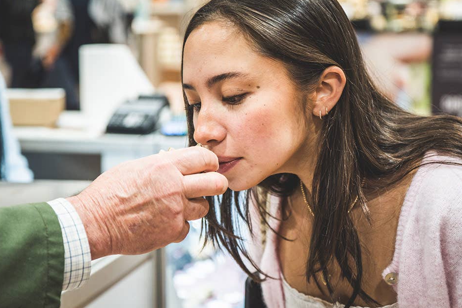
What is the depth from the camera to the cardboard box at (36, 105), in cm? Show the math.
Opposite edges: (9, 107), (64, 106)
Physical span across the view ≈ 26.1 cm
Apparent span = √((64 − 9)² + (107 − 106)²) = 55 px
Focal length ≈ 610 px
Depth = focal length × physical span / apparent span = 610 × 26.1 / 55 = 289.5 cm
